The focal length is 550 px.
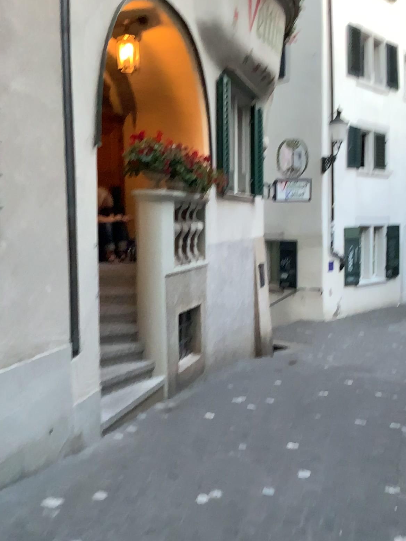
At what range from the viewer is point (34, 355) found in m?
3.74

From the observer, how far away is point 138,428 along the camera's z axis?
190 inches

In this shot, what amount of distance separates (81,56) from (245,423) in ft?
10.9

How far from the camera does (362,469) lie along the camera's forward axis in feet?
13.5

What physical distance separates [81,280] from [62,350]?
55 cm

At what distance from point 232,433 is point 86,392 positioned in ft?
4.16

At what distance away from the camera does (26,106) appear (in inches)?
141

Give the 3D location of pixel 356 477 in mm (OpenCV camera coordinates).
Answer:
(1102, 1484, 3989)

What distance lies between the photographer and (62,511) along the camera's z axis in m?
3.16

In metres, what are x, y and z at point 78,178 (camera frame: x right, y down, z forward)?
(-0.94, -0.69, 4.19)

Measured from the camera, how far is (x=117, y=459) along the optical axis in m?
4.11

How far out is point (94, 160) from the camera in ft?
14.7

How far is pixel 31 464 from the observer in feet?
12.2

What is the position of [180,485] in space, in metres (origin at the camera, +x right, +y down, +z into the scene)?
(-0.15, 1.42, 3.69)

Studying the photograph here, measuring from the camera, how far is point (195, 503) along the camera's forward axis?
11.2 ft
